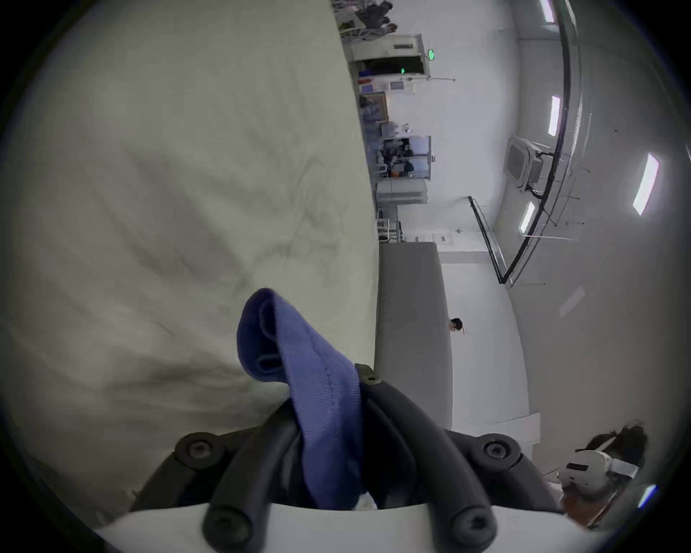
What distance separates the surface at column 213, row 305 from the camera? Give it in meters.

0.184 m.

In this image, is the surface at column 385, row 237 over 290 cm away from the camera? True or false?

True.

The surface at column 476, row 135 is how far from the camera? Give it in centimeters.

479.1 cm.

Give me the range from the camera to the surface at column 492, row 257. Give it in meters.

5.040 m.

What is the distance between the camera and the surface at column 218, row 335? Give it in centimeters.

18.8 cm.

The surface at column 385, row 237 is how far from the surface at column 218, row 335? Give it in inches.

217.5 in.

